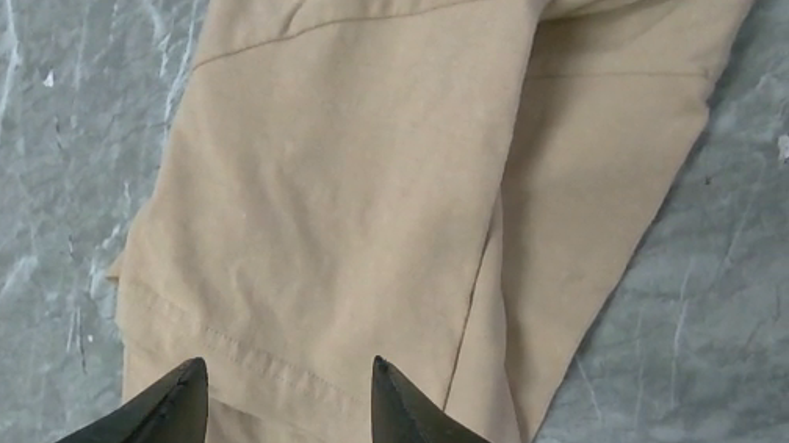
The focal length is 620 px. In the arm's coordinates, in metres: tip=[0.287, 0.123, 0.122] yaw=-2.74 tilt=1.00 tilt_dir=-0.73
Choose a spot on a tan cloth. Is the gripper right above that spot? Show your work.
Tan cloth: at (437, 127)
Going straight down, the gripper lands at: (453, 344)
Error right in the picture ≈ -0.006 m
Error up in the picture ≈ 0.086 m
Picture right, in the arm's axes = (cos(yaw), sin(yaw)) = (cos(-2.74), sin(-2.74)) = (-0.920, -0.391)
Picture up, in the arm's axes = (-sin(yaw), cos(yaw)) = (0.391, -0.920)
Move = error right * picture right + error up * picture up = -0.006 * (-0.920, -0.391) + 0.086 * (0.391, -0.920) = (0.039, -0.077) m
New position = tip + move = (0.287, 0.123) + (0.039, -0.077) = (0.326, 0.046) m
Distance to move = sqrt(0.039^2 + (-0.077)^2) = 0.086 m
Lined up (within 0.02 m)? 0.086 >= 0.02, so no
